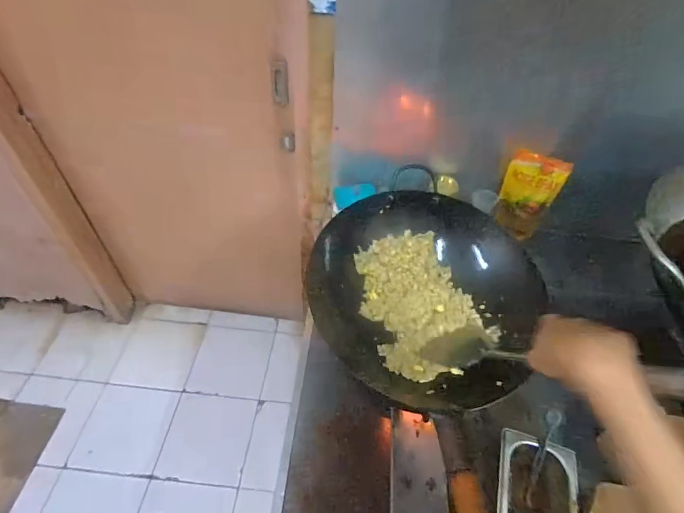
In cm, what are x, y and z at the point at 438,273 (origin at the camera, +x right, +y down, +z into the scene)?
(18.0, 3.3, 74.5)

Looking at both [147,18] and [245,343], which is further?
[245,343]

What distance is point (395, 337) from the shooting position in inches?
26.69

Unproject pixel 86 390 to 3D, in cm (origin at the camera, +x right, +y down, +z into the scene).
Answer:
(-95.7, 50.3, 149.9)

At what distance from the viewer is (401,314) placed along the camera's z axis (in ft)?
2.27

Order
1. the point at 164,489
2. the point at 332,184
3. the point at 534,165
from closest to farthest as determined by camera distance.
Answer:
the point at 534,165 → the point at 332,184 → the point at 164,489

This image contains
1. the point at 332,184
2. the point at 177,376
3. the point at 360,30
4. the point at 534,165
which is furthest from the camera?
the point at 177,376

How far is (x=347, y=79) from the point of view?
84.2 cm

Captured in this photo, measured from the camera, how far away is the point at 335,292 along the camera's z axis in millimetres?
682

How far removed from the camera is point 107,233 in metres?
1.49

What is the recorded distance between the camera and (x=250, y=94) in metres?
1.38

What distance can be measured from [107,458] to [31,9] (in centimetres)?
137.8

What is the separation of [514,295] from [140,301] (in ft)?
5.21

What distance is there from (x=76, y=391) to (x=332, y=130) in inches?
54.48

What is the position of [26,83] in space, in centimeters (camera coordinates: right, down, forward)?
(-85.0, -46.7, 107.6)

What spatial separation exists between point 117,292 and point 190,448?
703 mm

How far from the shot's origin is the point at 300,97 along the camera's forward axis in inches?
34.69

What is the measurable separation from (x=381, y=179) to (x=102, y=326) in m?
1.44

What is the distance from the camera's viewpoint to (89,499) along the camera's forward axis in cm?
131.3

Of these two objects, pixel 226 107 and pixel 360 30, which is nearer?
pixel 360 30

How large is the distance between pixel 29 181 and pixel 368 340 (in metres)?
1.19

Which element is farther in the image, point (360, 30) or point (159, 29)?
point (159, 29)

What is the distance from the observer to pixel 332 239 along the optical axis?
2.259 ft
